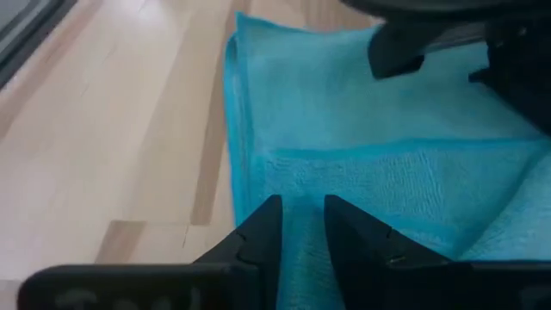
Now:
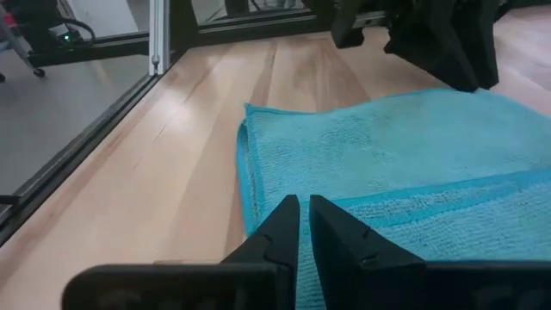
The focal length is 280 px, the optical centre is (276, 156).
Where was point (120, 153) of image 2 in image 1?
[60, 73]
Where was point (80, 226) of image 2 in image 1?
[16, 172]
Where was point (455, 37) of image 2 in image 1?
out of view
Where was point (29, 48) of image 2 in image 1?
out of view
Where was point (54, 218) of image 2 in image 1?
out of view
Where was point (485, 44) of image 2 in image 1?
out of view
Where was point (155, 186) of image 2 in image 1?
[108, 125]
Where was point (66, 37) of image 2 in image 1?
out of view
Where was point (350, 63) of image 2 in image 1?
out of view
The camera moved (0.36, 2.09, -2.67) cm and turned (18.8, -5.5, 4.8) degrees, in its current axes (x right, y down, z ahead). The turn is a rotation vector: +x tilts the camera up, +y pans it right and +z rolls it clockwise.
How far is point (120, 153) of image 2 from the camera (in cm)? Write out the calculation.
In image 1: (60, 73)
Lens distortion: small
With the camera's turn undone = (60, 73) rotated by (-18.8, 5.5, -4.8) degrees = (104, 185)
Disparity in y = 185 − 153 = 32 px
Pixels from centre = 185 − 156 = 29 px
Depth = (focal length × move down − pixels from centre × move ahead) / disparity = (280 × 2.09 − 29 × (-2.67)) / 32 = (585.2 − (-77.43)) / 32 = 662.63 / 32 = 20.7 cm
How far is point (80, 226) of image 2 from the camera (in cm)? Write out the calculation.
In image 1: (16, 172)
Lens distortion: small
With the camera's turn undone = (16, 172) rotated by (-18.8, 5.5, -4.8) degrees = (49, 286)
Disparity in y = 286 − 226 = 60 px
Pixels from centre = 286 − 156 = 130 px
Depth = (focal length × move down − pixels from centre × move ahead) / disparity = (280 × 2.09 − 130 × (-2.67)) / 60 = (585.2 − (-347.1)) / 60 = 932.3 / 60 = 15.5 cm
